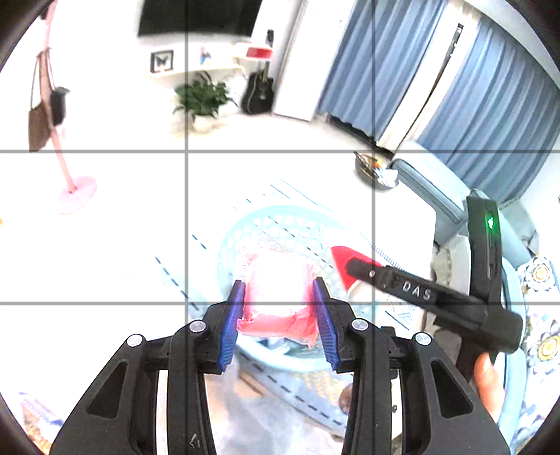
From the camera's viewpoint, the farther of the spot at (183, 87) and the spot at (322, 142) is the spot at (322, 142).
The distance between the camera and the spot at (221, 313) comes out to 8.8cm.
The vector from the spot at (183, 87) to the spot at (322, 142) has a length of 145.7cm.
